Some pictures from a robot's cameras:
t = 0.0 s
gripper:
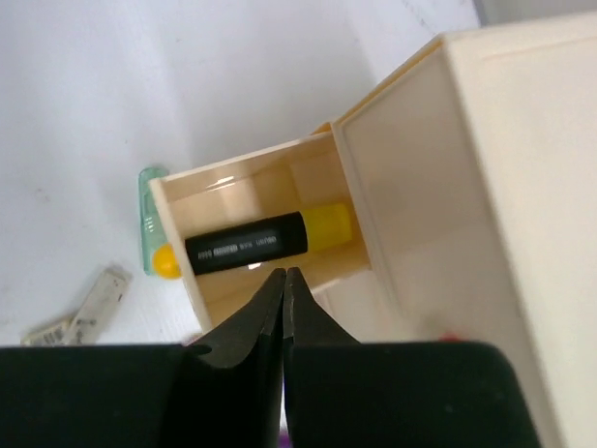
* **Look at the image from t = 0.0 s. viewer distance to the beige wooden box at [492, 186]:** 11.7 centimetres
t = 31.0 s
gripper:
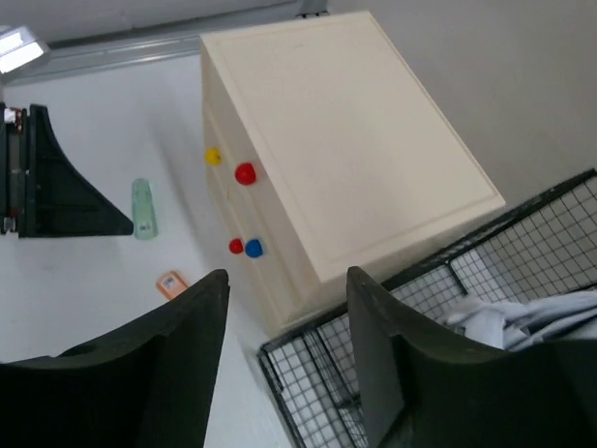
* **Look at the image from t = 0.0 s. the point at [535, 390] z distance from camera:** 12.2 centimetres
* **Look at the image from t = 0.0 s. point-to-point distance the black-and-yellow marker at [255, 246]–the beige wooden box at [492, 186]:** 14.8 centimetres
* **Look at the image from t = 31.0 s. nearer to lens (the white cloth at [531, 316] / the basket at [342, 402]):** the white cloth
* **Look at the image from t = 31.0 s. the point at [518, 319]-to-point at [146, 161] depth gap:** 27.6 centimetres
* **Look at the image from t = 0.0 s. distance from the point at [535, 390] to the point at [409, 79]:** 11.1 centimetres
